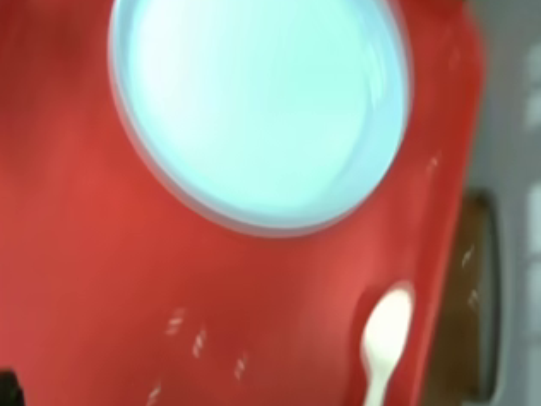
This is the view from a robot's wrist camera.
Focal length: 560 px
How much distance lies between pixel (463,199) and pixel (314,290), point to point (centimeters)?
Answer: My estimate is 14.4 centimeters.
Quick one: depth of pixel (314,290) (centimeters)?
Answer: Somewhere near 33.4 centimeters.
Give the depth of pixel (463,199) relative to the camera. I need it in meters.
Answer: About 0.401 meters.
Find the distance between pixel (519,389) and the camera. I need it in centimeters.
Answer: Estimated at 34.9 centimeters.
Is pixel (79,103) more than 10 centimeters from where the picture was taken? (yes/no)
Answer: Yes.
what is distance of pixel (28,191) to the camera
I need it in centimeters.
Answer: I'd estimate 26.8 centimeters.
